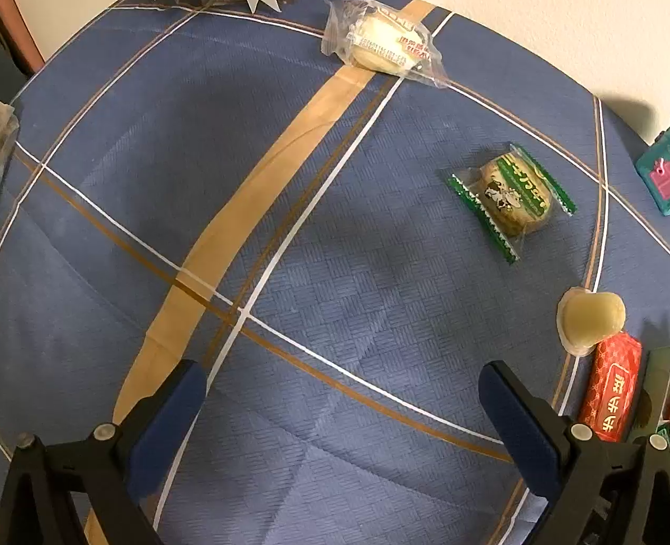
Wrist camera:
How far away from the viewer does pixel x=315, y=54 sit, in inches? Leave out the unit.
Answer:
8.6
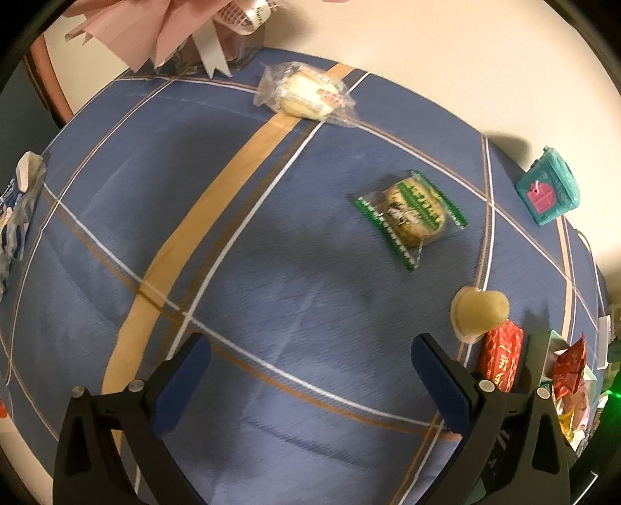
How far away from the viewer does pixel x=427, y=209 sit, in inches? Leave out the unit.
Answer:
6.3
